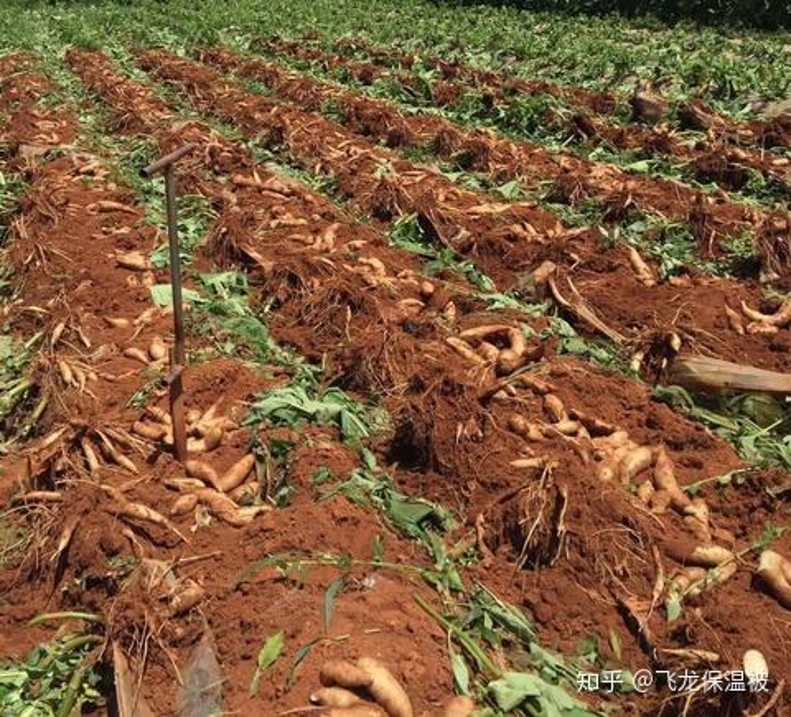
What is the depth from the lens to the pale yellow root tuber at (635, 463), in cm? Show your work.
Edge pixels: (618, 478), (654, 449)
Actual size across the line of sight ≈ 22.0 cm
Apparent size = √((654 − 618)² + (478 − 449)²) = 46 px
Focal length ≈ 820 px
Depth = focal length × actual size / apparent size = 820 × 22.0 / 46 = 392.2 cm
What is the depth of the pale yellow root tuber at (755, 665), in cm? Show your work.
Edge pixels: (752, 649), (752, 679)
Actual size across the line of sight ≈ 9.5 cm
Apparent size = 679 − 649 = 30 px
Depth = focal length × actual size / apparent size = 820 × 9.5 / 30 = 259.7 cm
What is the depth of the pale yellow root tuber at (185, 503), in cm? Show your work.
Edge pixels: (170, 509), (197, 498)
Actual size across the line of sight ≈ 13.2 cm
Apparent size = √((197 − 170)² + (509 − 498)²) = 29 px
Depth = focal length × actual size / apparent size = 820 × 13.2 / 29 = 373.2 cm
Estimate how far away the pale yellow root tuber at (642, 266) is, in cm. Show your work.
Edge pixels: (627, 245), (652, 286)
Actual size across the line of sight ≈ 34.3 cm
Apparent size = √((652 − 627)² + (286 − 245)²) = 48 px
Depth = focal length × actual size / apparent size = 820 × 34.3 / 48 = 586.0 cm
